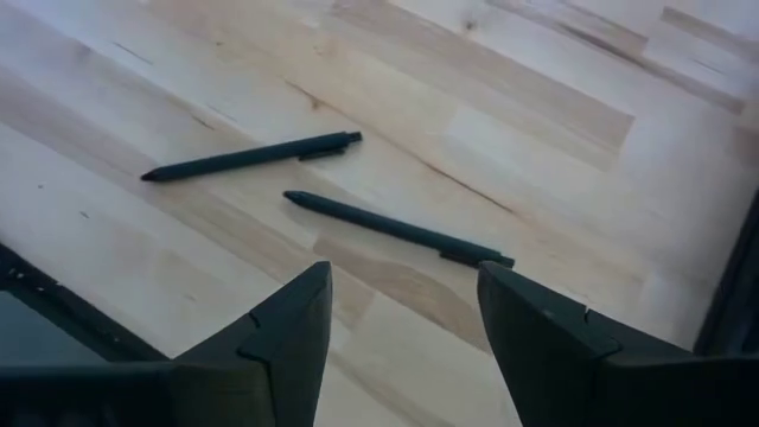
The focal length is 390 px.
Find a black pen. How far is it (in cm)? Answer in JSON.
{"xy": [459, 250], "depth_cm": 23.1}
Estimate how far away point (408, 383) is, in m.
0.221
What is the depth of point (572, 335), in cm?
6.7
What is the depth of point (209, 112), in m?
0.259
